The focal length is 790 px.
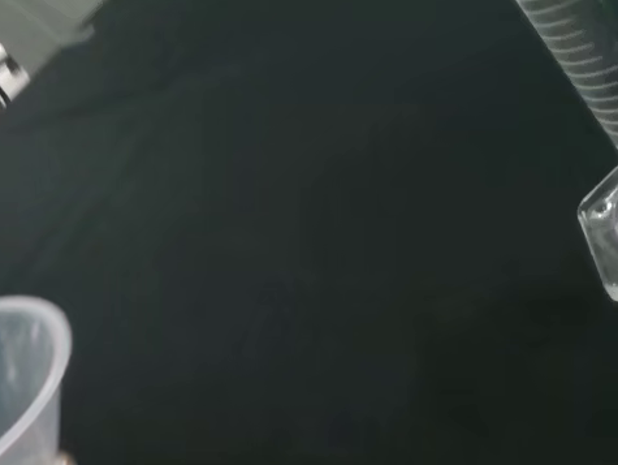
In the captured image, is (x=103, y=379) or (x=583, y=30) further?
(x=103, y=379)

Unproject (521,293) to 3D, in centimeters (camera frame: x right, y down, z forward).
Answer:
(8.0, 2.3, 30.5)

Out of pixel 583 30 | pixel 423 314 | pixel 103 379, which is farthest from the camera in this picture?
pixel 103 379

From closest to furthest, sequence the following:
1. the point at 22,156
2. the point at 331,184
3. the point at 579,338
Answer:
the point at 579,338, the point at 331,184, the point at 22,156

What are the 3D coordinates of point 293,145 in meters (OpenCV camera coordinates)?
(-0.009, -0.051, 0.466)

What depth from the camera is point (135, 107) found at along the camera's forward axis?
62.2 centimetres

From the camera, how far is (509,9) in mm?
474

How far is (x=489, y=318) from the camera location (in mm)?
302

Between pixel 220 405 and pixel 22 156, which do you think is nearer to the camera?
pixel 220 405

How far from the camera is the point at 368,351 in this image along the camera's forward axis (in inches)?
12.42

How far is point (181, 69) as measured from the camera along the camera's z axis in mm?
638

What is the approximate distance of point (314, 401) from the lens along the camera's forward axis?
0.31 metres

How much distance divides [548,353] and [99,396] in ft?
0.67

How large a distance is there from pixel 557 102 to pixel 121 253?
0.25m

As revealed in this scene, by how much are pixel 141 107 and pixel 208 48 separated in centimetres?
7.8

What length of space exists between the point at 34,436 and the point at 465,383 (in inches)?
6.47

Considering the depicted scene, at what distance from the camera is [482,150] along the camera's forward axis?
382mm

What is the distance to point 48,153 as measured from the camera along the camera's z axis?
0.63 m

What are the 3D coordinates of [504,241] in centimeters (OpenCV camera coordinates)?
(8.0, 0.4, 33.0)

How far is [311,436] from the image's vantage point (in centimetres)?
29.4

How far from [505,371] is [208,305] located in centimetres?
15.6

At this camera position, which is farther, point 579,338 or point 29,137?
point 29,137

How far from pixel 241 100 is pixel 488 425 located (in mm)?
333
